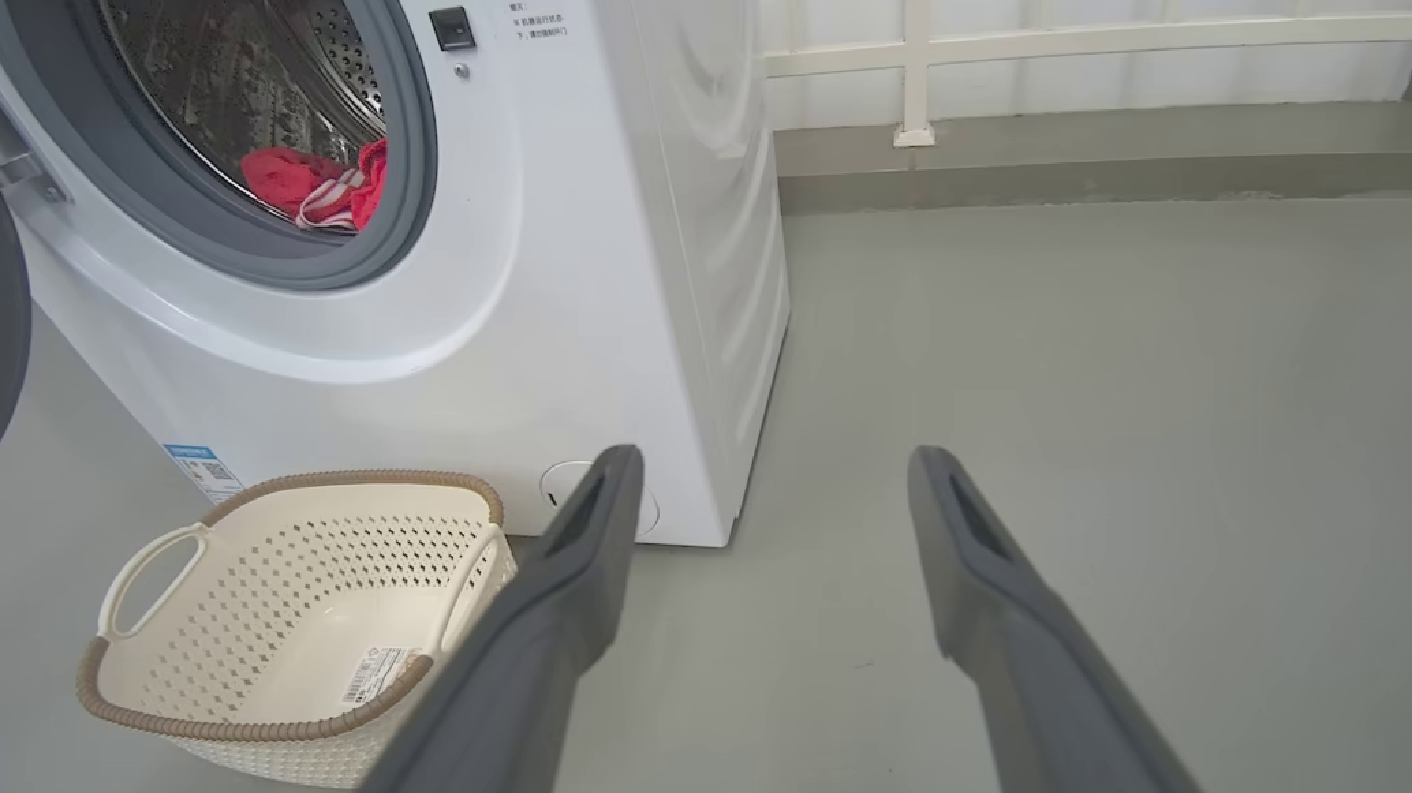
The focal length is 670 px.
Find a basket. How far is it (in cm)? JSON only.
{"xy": [271, 666], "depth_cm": 58.1}
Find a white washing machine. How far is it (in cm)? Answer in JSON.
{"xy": [161, 21], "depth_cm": 54.2}
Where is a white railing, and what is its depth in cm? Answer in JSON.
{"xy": [1169, 32], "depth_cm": 100.5}
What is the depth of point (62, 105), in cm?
45.7
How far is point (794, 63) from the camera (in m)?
1.099
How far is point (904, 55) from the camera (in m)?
1.068
